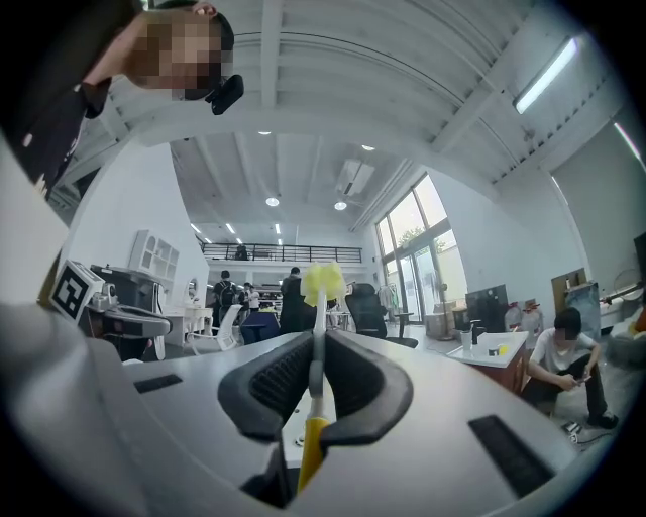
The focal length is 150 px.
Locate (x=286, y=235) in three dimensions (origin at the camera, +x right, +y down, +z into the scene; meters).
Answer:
(-1.836, -0.986, 7.207)

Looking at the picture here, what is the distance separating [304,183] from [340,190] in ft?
4.804

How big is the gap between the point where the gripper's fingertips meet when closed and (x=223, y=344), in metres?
1.634

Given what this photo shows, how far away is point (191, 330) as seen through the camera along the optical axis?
2467 millimetres

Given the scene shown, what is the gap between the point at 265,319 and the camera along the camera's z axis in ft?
5.118

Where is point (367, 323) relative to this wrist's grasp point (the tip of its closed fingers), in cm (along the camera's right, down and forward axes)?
(51.0, 72.0, 150.4)

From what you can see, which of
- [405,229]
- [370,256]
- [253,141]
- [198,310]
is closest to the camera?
[198,310]

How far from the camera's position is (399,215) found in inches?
209.27

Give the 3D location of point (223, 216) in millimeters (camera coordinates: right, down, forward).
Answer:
(-4729, -1861, 6274)

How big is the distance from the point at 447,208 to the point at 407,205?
6.340 ft

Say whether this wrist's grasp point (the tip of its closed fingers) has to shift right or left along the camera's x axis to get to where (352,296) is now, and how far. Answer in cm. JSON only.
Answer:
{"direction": "right", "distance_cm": 34.8}

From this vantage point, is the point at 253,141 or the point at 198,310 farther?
the point at 253,141

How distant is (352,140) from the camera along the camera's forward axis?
1253 mm

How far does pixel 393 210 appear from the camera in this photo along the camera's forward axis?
5.681 meters

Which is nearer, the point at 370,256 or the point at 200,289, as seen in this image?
the point at 200,289

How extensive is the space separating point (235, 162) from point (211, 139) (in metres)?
1.145

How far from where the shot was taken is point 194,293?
3.208 meters

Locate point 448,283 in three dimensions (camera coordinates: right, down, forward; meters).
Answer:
(3.217, 0.703, 3.234)

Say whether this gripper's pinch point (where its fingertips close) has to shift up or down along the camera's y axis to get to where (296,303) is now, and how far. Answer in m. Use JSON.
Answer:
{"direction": "down", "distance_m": 0.402}

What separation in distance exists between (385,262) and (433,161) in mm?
4999

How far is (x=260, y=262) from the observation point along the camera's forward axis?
20.315ft

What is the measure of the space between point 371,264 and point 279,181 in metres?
5.188

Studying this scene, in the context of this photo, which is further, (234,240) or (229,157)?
(234,240)

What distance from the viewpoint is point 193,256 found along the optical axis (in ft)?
10.098

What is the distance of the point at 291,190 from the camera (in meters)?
5.916

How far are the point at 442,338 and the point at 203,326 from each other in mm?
5945

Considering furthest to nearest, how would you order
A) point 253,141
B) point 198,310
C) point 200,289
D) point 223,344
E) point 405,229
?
point 405,229 > point 253,141 > point 200,289 > point 198,310 > point 223,344
